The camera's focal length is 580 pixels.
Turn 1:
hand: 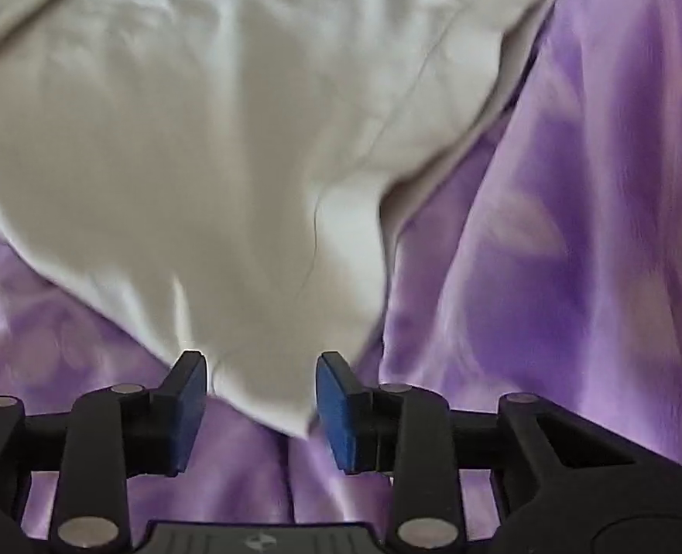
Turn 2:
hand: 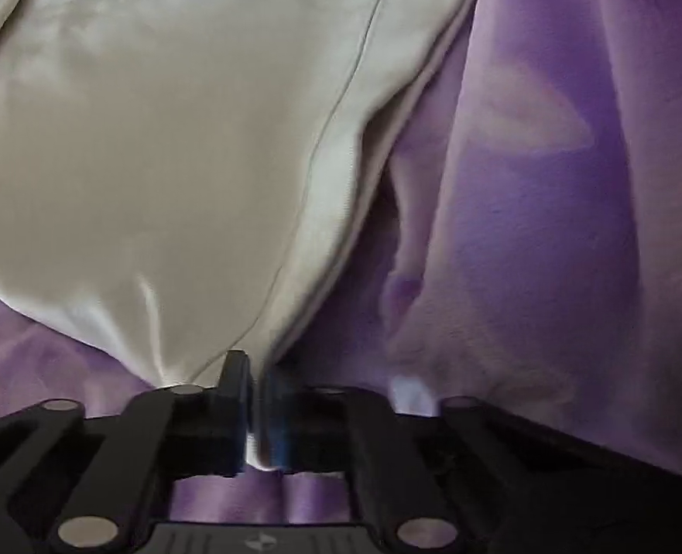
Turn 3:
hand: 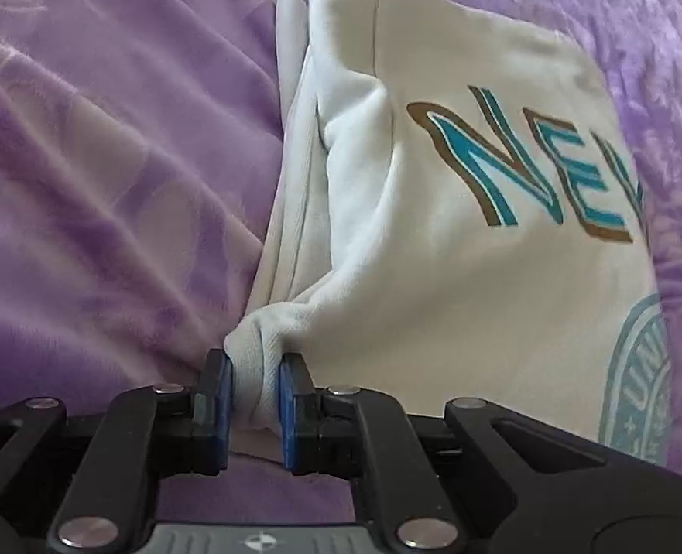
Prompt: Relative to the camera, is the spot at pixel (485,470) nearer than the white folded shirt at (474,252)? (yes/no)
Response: Yes.

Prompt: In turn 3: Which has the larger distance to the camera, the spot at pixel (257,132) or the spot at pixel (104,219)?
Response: The spot at pixel (257,132).

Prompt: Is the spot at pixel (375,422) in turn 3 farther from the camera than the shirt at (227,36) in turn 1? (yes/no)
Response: No.

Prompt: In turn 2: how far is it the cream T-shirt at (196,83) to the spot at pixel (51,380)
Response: 148 mm.

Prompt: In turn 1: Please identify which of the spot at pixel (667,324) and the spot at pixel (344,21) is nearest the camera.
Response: The spot at pixel (667,324).

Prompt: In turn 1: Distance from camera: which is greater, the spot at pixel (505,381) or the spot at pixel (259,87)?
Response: The spot at pixel (259,87).

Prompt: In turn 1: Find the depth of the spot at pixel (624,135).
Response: 139 mm.

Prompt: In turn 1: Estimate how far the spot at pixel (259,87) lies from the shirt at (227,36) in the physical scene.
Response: 51 mm.

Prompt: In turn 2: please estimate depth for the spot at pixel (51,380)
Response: 213 mm.

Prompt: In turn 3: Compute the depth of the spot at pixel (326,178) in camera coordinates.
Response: 198 mm.

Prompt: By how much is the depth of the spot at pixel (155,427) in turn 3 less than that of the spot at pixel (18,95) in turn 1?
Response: 235 mm.

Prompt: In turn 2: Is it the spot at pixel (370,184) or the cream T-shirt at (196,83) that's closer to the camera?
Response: The spot at pixel (370,184).

